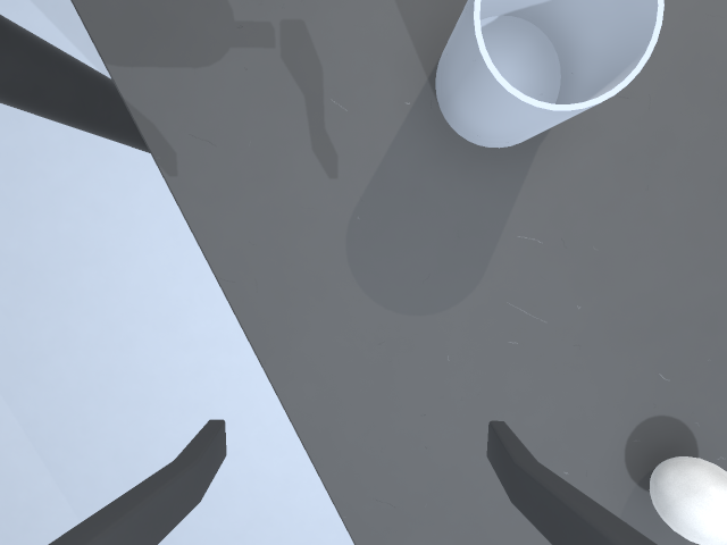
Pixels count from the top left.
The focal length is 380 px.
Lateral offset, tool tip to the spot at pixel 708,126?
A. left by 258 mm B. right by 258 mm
B
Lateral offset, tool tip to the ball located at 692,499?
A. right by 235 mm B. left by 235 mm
A
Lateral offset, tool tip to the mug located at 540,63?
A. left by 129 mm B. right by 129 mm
B
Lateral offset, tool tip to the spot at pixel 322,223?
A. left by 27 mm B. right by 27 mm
A
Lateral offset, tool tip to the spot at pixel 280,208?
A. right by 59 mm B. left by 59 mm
B
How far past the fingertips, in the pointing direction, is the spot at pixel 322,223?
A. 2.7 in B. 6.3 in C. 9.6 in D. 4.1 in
B
